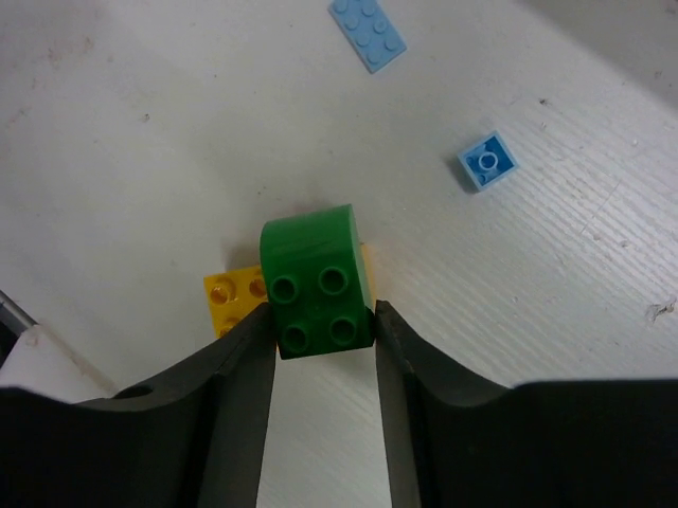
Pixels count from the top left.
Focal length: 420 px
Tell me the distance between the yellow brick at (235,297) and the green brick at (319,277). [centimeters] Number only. 4.5
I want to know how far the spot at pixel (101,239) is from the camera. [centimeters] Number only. 19.2
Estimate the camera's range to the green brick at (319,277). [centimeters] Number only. 13.0
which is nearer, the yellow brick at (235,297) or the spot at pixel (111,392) yellow brick at (235,297)
